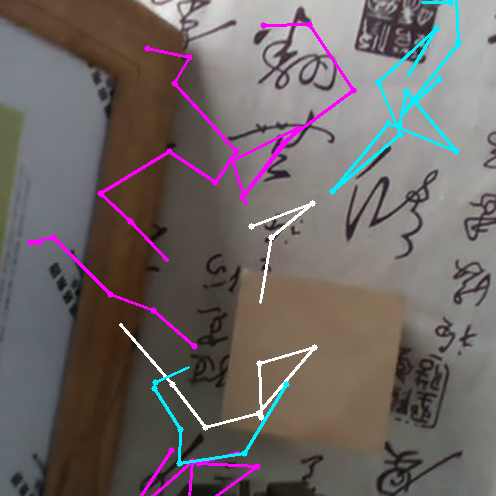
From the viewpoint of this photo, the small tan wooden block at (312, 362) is 28.1 centimetres away.
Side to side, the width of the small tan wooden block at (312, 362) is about 6.3 centimetres.
